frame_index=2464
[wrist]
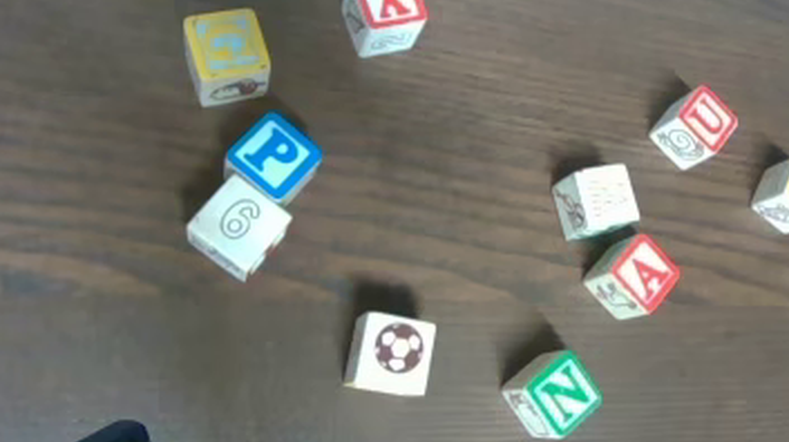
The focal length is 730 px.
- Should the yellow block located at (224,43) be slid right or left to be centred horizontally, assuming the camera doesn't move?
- Right.
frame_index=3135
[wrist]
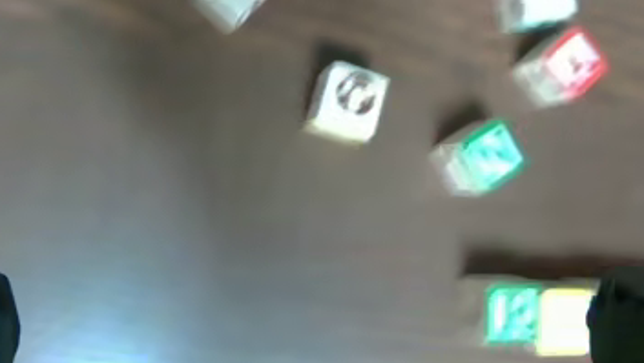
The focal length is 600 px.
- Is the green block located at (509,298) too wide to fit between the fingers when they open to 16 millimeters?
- Yes.
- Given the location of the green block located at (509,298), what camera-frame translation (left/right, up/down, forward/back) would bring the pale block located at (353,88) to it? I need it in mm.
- Right: 79 millimeters, down: 106 millimeters and forward: 3 millimeters.
